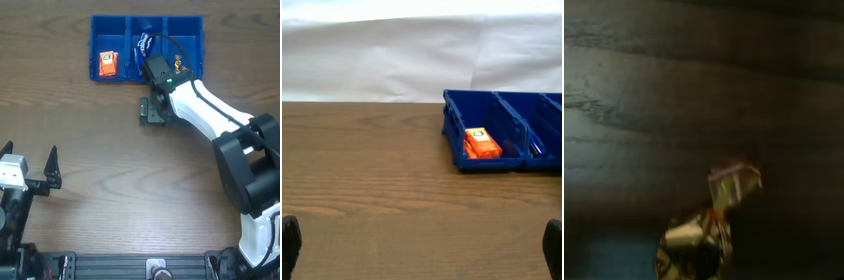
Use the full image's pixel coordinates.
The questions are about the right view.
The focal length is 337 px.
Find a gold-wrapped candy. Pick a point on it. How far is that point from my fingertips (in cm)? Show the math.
Where the fingertips would meet: pixel (683, 275), depth ≈ 9.9 cm
Gold-wrapped candy: pixel (694, 253), depth ≈ 9.4 cm
Ahead = object depth - fingertip depth = 9.4 - 9.9 = -0.5 cm
Right of the fingertips ≈ 0.3 cm
Down from the fingertips ≈ -0.8 cm
Straight-line distance = √(ahead² + right² + down²) = √((-0.5)² + 0.3² + (-0.8)²) = 1.0 cm
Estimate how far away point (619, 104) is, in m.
0.093
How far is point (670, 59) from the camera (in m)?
0.090
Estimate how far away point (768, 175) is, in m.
0.098
